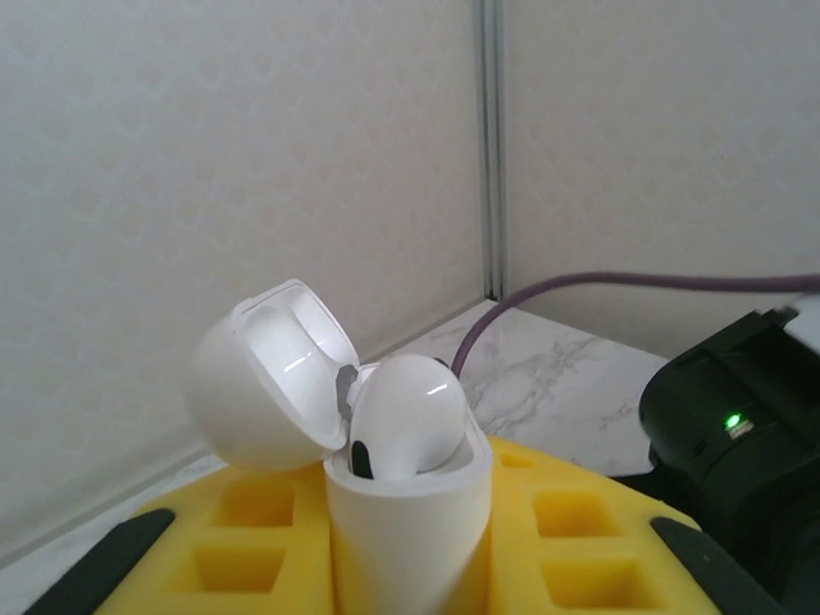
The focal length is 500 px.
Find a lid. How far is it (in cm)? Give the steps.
Location: (276, 372)
Endpoints: (235, 307), (312, 461)
Size in the image = √((312 - 235)² + (461 - 307)²) = 172 px
Physical size ≈ 2.2 cm
Depth = focal length · physical size / size in the image = 500 · 2.2 / 172 = 6.4 cm
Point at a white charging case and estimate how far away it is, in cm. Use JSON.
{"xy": [410, 538], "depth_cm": 5.6}
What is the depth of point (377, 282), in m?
0.805
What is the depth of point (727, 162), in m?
0.642
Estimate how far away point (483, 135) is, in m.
0.869
